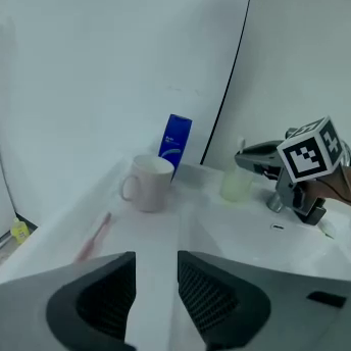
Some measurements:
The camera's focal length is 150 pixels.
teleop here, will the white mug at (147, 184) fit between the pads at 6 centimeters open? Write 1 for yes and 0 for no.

0

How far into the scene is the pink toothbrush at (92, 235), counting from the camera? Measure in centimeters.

22.1 centimeters

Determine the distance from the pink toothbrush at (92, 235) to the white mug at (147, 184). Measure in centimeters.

12.4 centimeters

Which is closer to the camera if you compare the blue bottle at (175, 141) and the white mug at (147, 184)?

the white mug

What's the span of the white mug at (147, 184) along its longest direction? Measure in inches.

4.7 inches

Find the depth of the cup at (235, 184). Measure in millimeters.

356 millimeters

